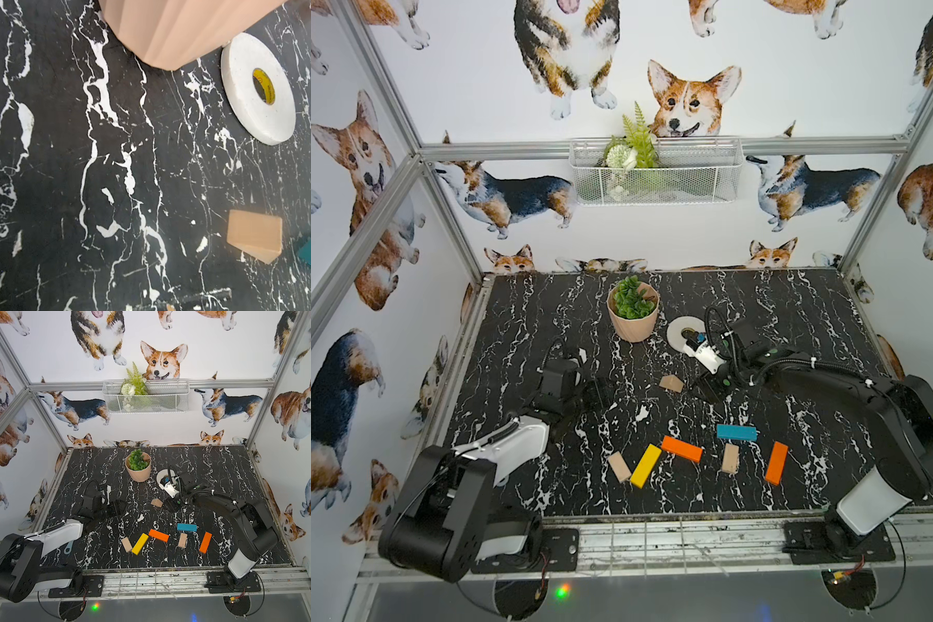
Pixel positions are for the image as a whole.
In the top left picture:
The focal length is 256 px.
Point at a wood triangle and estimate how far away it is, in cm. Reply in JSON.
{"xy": [254, 233], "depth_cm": 20.8}
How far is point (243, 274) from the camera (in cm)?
21.3
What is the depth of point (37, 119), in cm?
15.3
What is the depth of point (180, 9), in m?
0.153
